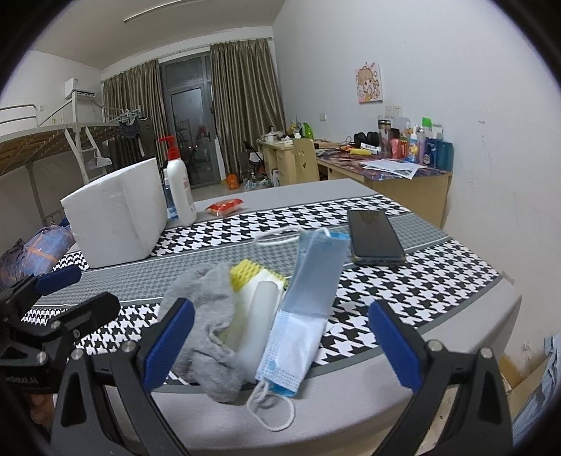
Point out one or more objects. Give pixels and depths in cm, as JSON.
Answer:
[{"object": "grey sock", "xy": [207, 326], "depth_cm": 14.6}, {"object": "folded blue face mask", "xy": [305, 302], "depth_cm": 18.5}, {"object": "black phone", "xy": [373, 237], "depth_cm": 30.3}]

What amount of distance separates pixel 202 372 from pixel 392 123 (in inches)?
54.84

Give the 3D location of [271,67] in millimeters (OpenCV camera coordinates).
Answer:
(-168, -3075, 2951)

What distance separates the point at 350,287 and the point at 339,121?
1961 millimetres

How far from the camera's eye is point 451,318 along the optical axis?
0.166 m

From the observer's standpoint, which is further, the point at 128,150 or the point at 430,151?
the point at 128,150

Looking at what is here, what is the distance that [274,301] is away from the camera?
0.212m

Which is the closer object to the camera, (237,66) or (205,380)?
(205,380)

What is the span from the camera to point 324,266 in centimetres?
16.6

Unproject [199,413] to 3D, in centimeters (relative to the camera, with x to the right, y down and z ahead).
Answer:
(-6.5, 13.9, 12.0)

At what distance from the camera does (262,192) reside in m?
0.592

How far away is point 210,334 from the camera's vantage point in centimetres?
14.1

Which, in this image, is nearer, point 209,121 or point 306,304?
point 306,304

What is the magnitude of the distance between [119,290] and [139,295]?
2.10 inches

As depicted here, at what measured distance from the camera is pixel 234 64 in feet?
9.128

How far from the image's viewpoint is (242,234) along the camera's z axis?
14.85 inches

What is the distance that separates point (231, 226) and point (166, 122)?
3847 mm

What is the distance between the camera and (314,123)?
2316 millimetres
